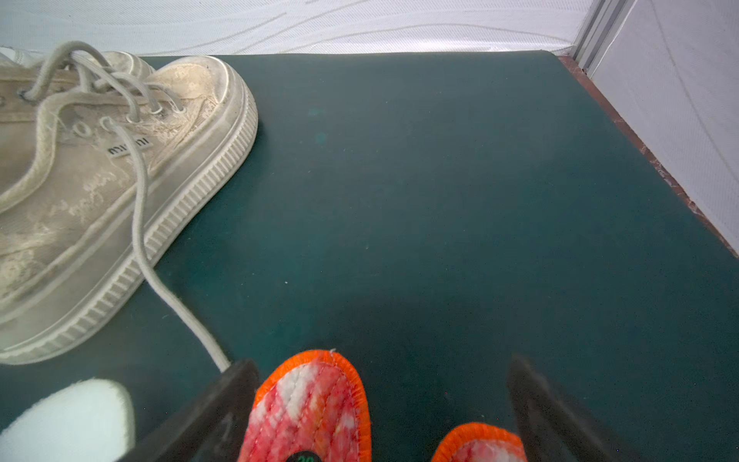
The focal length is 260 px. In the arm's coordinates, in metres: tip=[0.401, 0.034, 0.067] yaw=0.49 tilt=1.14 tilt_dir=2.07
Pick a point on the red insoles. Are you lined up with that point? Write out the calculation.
Red insoles: pixel (312, 403)
Where the gripper would land if lowered vertically: (374, 398)
Error right in the image ≈ -0.030 m
Error up in the image ≈ -0.003 m
Image right, in the arm's axes = (cos(yaw), sin(yaw)) = (cos(0.49), sin(0.49)) = (0.882, 0.471)
Image up, in the arm's axes = (-sin(yaw), cos(yaw)) = (-0.471, 0.882)
Move = error right * image right + error up * image up = -0.030 * (0.882, 0.471) + (-0.003) * (-0.471, 0.882) = (-0.025, -0.017) m
Target = tip + move = (0.401, 0.034) + (-0.025, -0.017) = (0.376, 0.017) m
Distance to move = sqrt((-0.025)^2 + (-0.017)^2) = 0.030 m
Lined up (within 0.02 m)? 0.030 >= 0.02, so no
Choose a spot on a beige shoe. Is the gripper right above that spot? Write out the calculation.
Beige shoe: pixel (99, 191)
Where the gripper would land if lowered vertically: (374, 398)
Error right in the image ≈ -0.162 m
Error up in the image ≈ 0.089 m
Image right, in the arm's axes = (cos(yaw), sin(yaw)) = (cos(0.49), sin(0.49)) = (0.882, 0.471)
Image up, in the arm's axes = (-sin(yaw), cos(yaw)) = (-0.471, 0.882)
Move = error right * image right + error up * image up = -0.162 * (0.882, 0.471) + 0.089 * (-0.471, 0.882) = (-0.185, 0.002) m
Target = tip + move = (0.401, 0.034) + (-0.185, 0.002) = (0.216, 0.036) m
Distance to move = sqrt((-0.185)^2 + 0.002^2) = 0.185 m
Lined up (within 0.02 m)? 0.185 >= 0.02, so no
